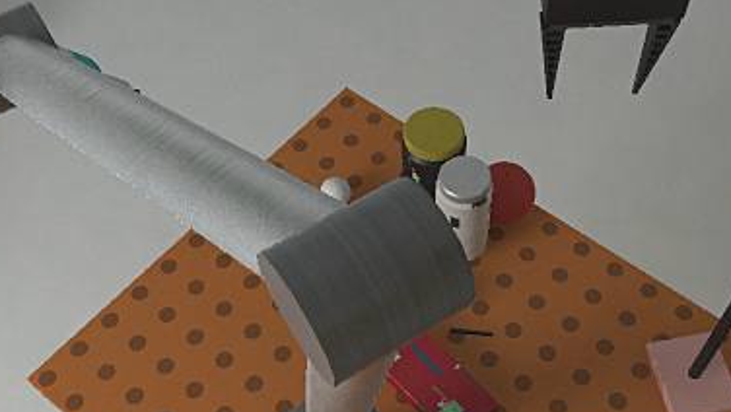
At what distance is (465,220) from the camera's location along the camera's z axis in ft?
3.404

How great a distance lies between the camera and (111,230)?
212.5 centimetres

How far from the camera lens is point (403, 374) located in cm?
100.8

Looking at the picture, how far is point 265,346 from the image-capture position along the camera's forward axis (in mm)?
1068

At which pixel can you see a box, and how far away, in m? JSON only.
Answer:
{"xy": [440, 389], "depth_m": 0.993}

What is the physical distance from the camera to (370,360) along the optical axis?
16.00 inches

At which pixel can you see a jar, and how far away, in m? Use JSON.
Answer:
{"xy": [467, 201], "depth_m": 1.010}

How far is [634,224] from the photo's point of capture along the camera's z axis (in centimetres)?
204.3
